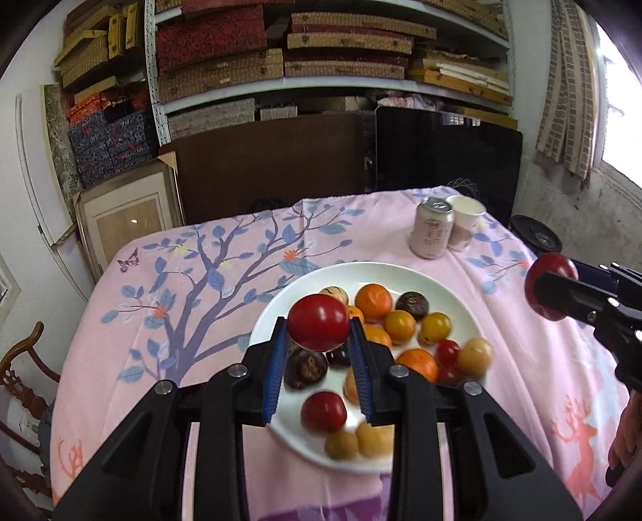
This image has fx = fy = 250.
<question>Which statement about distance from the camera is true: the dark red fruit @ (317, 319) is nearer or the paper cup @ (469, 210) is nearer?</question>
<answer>The dark red fruit is nearer</answer>
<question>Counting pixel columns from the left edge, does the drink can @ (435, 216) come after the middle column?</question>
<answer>Yes</answer>
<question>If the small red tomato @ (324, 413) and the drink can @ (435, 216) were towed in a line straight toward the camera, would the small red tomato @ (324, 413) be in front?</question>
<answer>Yes</answer>
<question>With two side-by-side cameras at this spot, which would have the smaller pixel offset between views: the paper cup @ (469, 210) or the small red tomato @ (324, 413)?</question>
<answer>The paper cup</answer>
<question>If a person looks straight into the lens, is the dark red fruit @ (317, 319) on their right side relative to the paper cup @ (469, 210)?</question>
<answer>Yes</answer>
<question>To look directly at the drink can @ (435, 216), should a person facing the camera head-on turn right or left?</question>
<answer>Left</answer>
